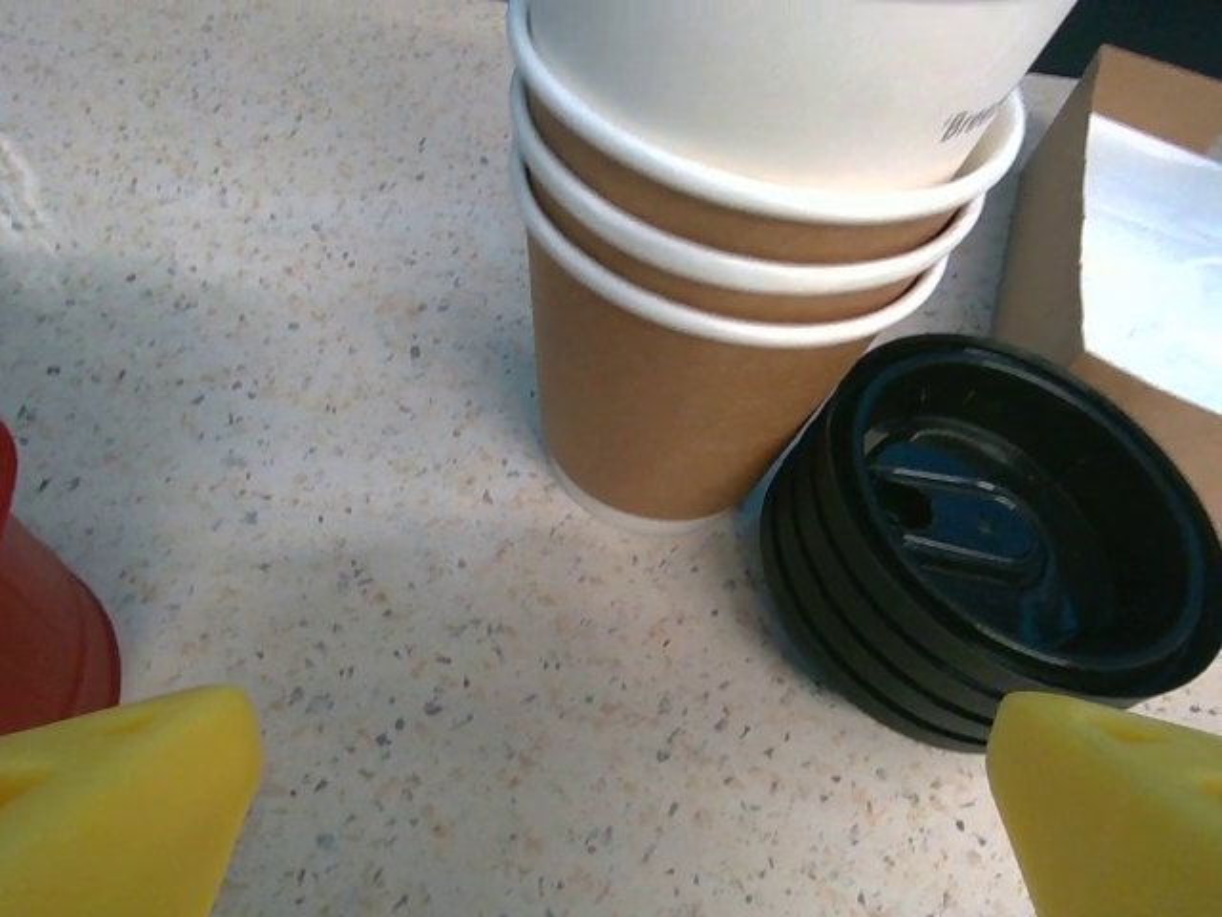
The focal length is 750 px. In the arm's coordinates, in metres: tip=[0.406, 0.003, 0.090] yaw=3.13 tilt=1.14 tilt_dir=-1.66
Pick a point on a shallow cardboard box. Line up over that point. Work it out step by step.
Shallow cardboard box: pixel (1165, 100)
Where the gripper would land: (562, 850)
Gap right in the image: about 0.231 m
Gap up in the image: about 0.278 m
Image right, in the arm's axes = (cos(yaw), sin(yaw)) = (cos(3.13), sin(3.13)) = (-1.000, 0.012)
Image up, in the arm's axes = (-sin(yaw), cos(yaw)) = (-0.012, -1.000)
Move = gap right * image right + gap up * image up = 0.231 * (-1.000, 0.012) + 0.278 * (-0.012, -1.000) = (-0.234, -0.275) m
Target = tip + move = (0.406, 0.003) + (-0.234, -0.275) = (0.172, -0.272) m
Distance to move = sqrt((-0.234)^2 + (-0.275)^2) = 0.361 m
Lined up already (within 0.02 m)? 0.361 >= 0.02, so no
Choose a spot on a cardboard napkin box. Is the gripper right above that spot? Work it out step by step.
Cardboard napkin box: pixel (1114, 258)
Where the gripper would land: (562, 850)
Gap right in the image: about 0.183 m
Gap up in the image: about 0.188 m
Image right, in the arm's axes = (cos(yaw), sin(yaw)) = (cos(3.13), sin(3.13)) = (-1.000, 0.012)
Image up, in the arm's axes = (-sin(yaw), cos(yaw)) = (-0.012, -1.000)
Move = gap right * image right + gap up * image up = 0.183 * (-1.000, 0.012) + 0.188 * (-0.012, -1.000) = (-0.185, -0.186) m
Target = tip + move = (0.406, 0.003) + (-0.185, -0.186) = (0.221, -0.183) m
Distance to move = sqrt((-0.185)^2 + (-0.186)^2) = 0.262 m
Lined up (within 0.02 m)? 0.262 >= 0.02, so no
